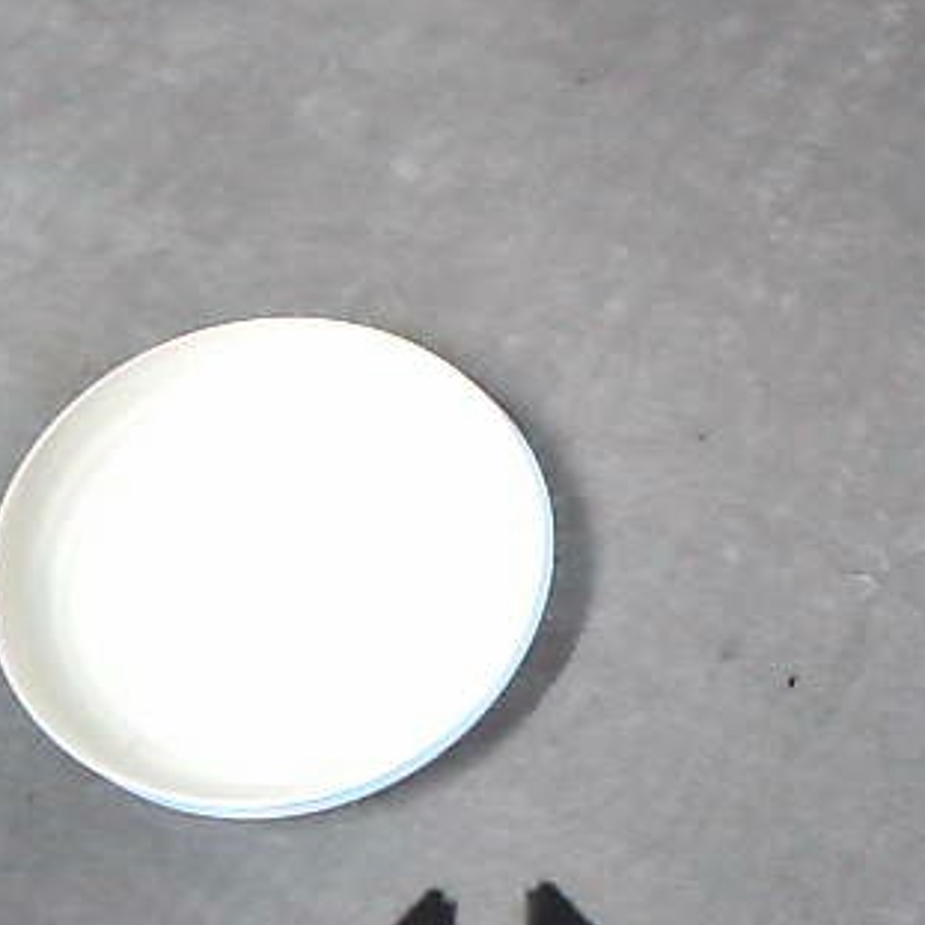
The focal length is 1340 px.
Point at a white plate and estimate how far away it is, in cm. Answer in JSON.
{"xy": [272, 557], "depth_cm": 50.5}
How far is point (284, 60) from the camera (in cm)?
64.5
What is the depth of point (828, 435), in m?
0.511
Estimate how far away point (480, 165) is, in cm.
59.8
